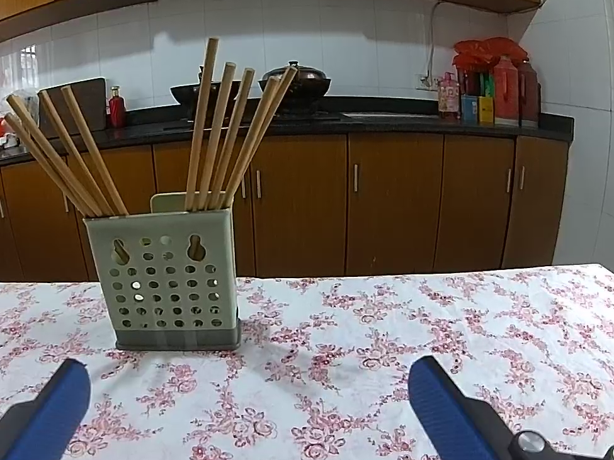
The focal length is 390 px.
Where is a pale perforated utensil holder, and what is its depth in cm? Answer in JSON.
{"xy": [165, 263], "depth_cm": 33.5}
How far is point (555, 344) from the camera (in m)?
0.318
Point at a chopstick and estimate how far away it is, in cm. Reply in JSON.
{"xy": [194, 164], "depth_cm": 28.2}
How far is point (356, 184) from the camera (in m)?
1.461
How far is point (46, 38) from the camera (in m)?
1.733
